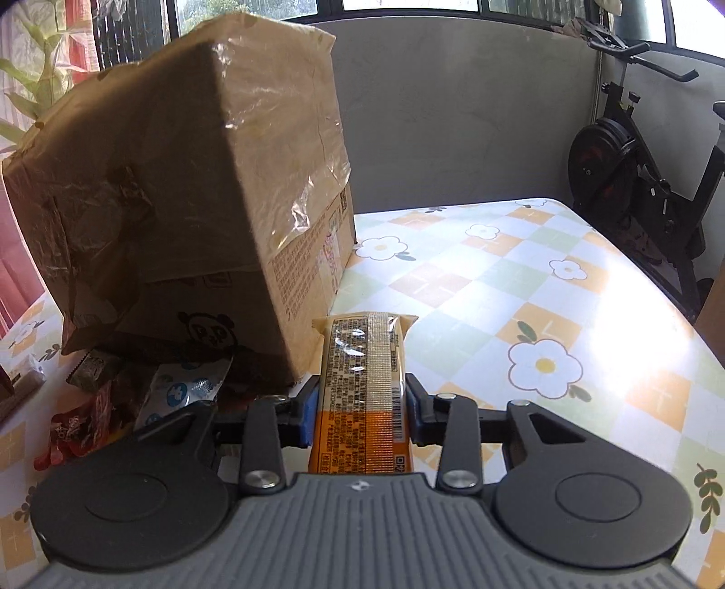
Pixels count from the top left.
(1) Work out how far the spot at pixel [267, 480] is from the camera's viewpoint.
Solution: 2.2 inches from the camera.
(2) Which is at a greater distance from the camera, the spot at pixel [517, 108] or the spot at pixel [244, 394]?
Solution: The spot at pixel [517, 108] is the more distant one.
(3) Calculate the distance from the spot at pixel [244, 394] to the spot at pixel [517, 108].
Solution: The distance is about 66.0 inches.
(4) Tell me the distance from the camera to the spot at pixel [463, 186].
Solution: 60.6 inches from the camera.
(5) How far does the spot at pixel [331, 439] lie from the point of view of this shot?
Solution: Close to 4.3 inches.
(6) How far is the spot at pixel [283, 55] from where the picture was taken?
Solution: The depth is 6.1 inches.
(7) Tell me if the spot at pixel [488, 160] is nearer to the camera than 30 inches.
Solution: No.
